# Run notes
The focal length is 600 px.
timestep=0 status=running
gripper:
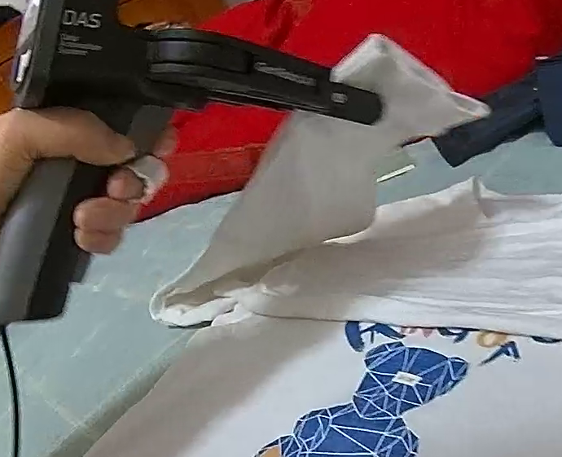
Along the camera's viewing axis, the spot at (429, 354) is 0.306 metres out.
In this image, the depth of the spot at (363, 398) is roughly 0.300 metres.
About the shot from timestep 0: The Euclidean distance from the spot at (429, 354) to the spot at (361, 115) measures 0.128 metres.
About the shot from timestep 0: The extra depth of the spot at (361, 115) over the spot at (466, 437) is 0.050 metres.
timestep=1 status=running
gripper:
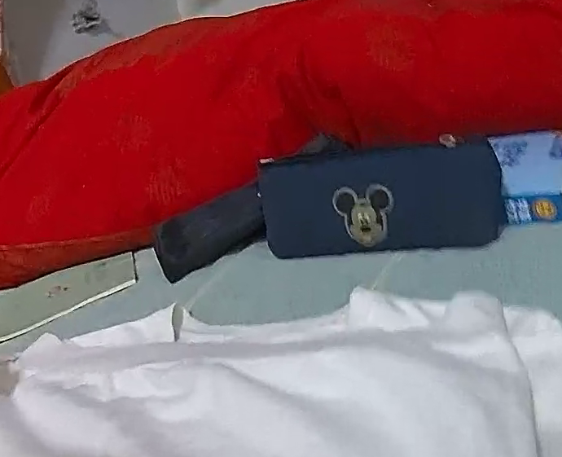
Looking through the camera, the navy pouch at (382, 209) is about 0.453 metres away.
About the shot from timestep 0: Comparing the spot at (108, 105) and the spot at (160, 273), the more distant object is the spot at (160, 273).
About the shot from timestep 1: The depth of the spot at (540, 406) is 0.234 metres.
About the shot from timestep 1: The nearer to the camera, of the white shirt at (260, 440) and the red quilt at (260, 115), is the white shirt.
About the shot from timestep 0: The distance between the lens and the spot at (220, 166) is 0.855 metres.
